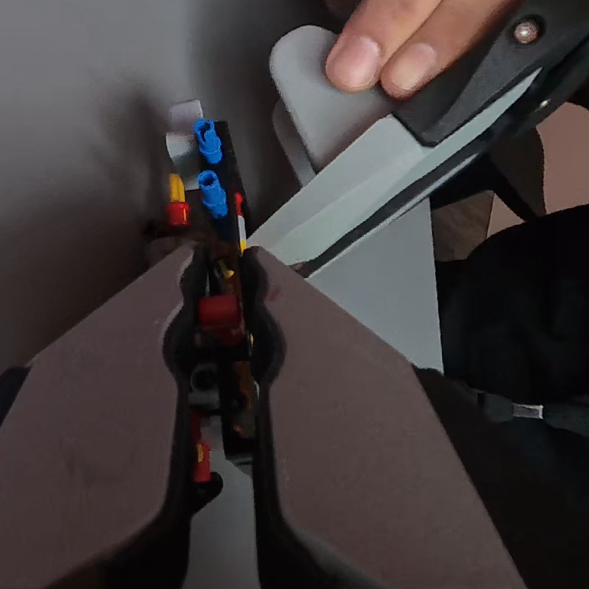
Of the surface at 65,582 and the surface at 84,35, the more distant from the viewpoint is the surface at 84,35.
The camera is separated from the surface at 196,205 by 169 mm.
From where the picture was taken, the surface at 554,54 is about 169 mm away.
Measured point to point, the surface at 84,35 and the surface at 554,54 are 133 mm apart.
The picture puts the surface at 302,119 at a depth of 184 mm.
Relative to the camera, the surface at 329,60 sits at a depth of 180 mm.
The surface at 65,582 and the surface at 329,60 are 157 mm apart.
The camera sees the surface at 513,494 at a depth of 78 mm.
